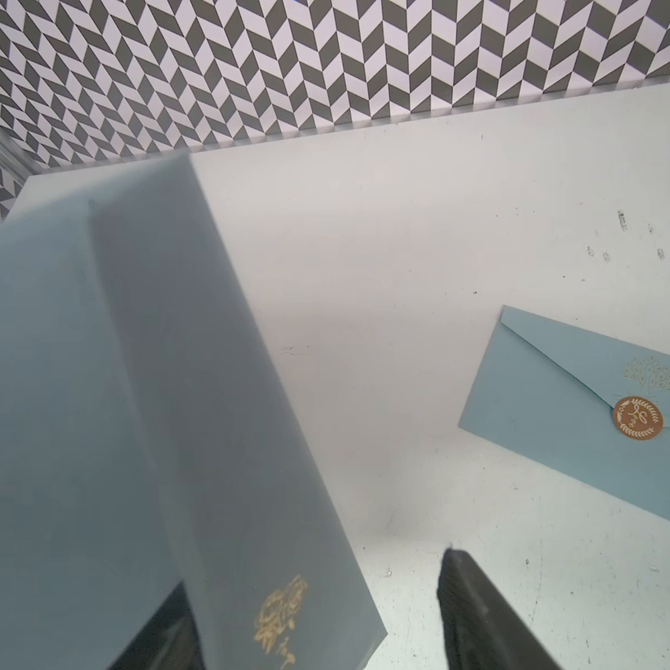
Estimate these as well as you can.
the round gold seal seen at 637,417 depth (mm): 267
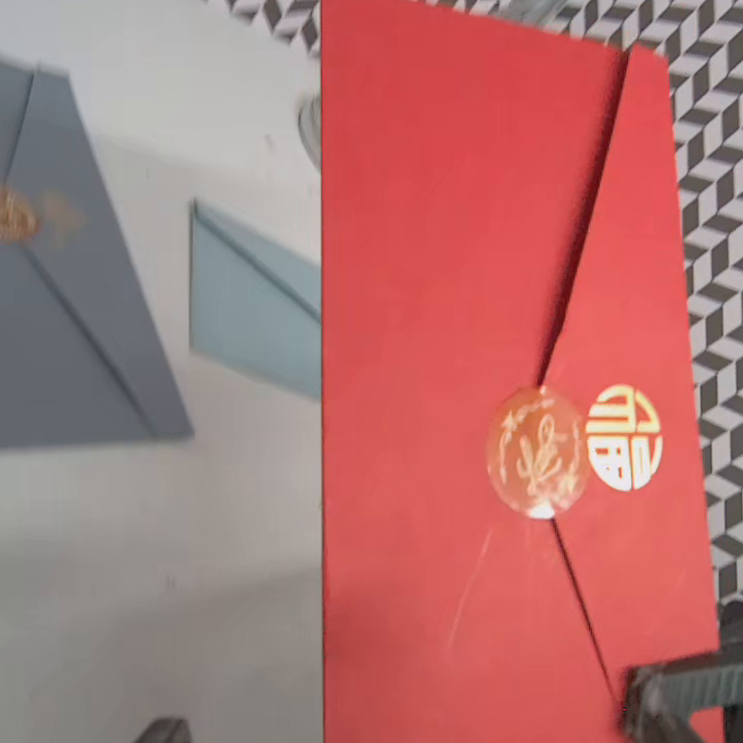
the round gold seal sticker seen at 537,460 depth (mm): 173
